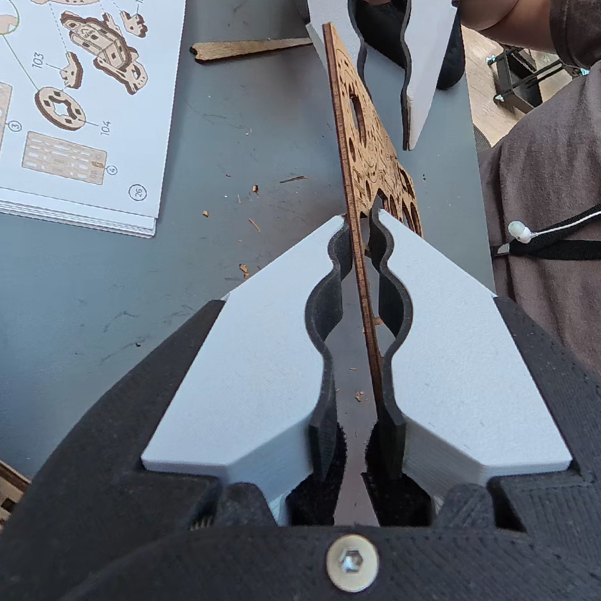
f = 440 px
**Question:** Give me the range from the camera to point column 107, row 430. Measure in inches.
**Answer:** 3.0 inches

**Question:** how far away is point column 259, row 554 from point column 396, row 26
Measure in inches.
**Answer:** 13.0 inches

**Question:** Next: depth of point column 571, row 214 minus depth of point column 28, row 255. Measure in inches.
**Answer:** 6.1 inches

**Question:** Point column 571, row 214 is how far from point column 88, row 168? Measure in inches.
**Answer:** 12.8 inches

